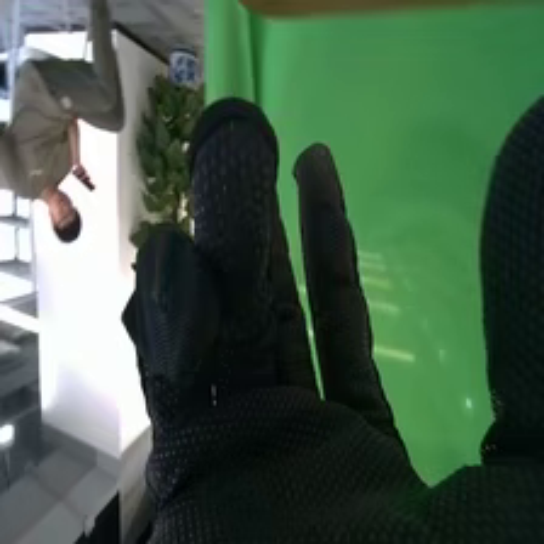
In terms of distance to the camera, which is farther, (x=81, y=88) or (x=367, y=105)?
(x=81, y=88)

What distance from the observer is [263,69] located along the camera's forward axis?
48.62 inches

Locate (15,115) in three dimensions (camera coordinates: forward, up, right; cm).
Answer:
(179.0, 57.2, -170.0)

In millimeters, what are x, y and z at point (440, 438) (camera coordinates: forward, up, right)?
(1037, -361, 633)

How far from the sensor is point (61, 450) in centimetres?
293.3

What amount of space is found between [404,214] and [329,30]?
1.649ft

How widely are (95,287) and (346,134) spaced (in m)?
2.62

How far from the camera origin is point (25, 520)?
2421 millimetres

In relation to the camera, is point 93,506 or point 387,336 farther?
point 93,506

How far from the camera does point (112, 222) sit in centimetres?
259.4

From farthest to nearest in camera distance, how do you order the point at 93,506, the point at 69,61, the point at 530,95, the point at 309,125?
the point at 93,506
the point at 69,61
the point at 309,125
the point at 530,95

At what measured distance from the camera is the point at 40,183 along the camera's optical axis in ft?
6.32

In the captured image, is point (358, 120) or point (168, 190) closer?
point (358, 120)

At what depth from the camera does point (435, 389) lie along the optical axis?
1032mm

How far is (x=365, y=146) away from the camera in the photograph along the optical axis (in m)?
1.07

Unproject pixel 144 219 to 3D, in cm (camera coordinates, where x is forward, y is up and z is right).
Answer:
(281.9, 29.2, -134.3)

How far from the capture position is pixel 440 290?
3.273 feet

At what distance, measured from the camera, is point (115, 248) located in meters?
2.61

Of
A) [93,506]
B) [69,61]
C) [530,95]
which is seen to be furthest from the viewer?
[93,506]

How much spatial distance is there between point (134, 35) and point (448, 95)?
261.7 centimetres

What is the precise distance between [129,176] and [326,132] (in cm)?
221.4

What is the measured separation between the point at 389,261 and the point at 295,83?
0.56m

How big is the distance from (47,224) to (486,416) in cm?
357.7
